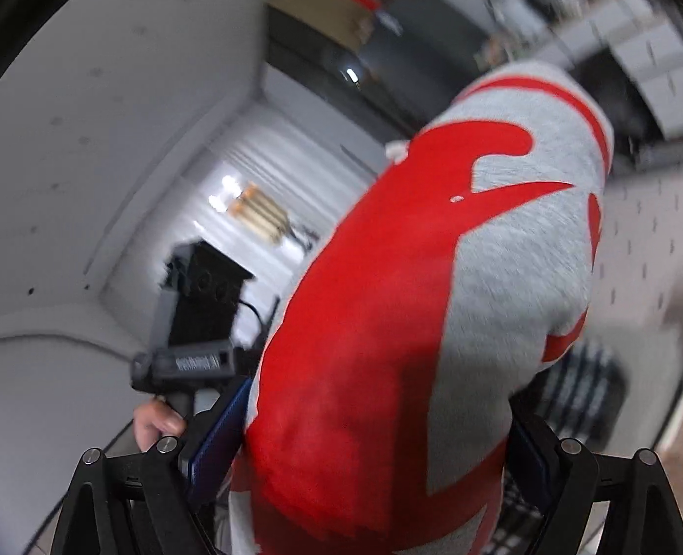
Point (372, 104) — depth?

6.2 feet.

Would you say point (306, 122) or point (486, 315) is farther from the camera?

Point (306, 122).

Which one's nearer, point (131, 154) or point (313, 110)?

Point (131, 154).

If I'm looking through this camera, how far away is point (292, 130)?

8.8 feet.

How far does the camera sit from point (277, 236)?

8.9 feet.

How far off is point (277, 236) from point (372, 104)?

4.6 feet.

